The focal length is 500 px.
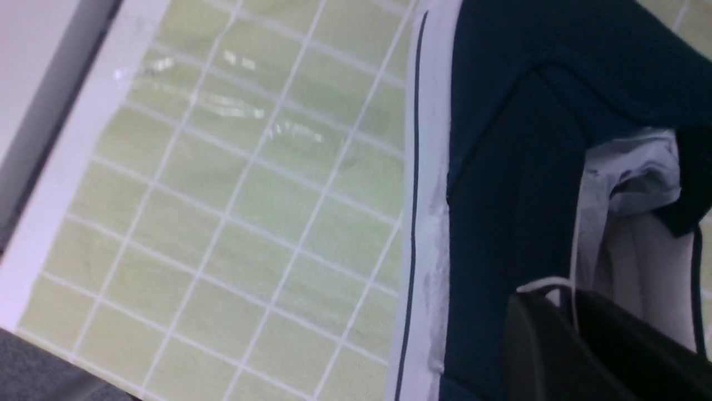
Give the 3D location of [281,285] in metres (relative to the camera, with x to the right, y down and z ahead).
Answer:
(-0.047, 0.048, 0.303)

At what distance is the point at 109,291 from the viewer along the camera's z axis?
0.307 meters

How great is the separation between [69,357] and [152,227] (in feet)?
0.311

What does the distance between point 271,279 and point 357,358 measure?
70 millimetres

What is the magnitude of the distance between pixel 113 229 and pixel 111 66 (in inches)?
3.90

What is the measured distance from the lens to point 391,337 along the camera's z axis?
0.979 ft

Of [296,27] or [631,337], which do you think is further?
[296,27]

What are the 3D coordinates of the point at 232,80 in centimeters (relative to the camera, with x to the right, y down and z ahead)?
(-7.6, -7.6, 30.3)

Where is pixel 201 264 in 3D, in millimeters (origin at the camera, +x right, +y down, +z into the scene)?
(-95, 35, 304)

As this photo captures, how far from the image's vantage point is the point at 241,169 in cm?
30.3

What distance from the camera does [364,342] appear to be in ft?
0.986

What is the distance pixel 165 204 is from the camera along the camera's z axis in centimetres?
30.5

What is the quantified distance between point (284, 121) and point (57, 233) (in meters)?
0.155

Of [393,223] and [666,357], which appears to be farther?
[393,223]

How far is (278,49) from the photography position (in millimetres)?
302

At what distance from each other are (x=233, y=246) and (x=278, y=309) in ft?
0.154

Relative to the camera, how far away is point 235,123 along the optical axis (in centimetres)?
30.3

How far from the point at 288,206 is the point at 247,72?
0.278ft

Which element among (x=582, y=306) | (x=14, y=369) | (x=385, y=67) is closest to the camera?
(x=582, y=306)

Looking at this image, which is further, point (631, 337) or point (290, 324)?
point (290, 324)

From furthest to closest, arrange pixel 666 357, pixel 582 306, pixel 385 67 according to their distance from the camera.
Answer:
pixel 385 67 → pixel 582 306 → pixel 666 357

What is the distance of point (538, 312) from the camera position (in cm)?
10.3

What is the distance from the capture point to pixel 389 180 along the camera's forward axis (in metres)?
0.299
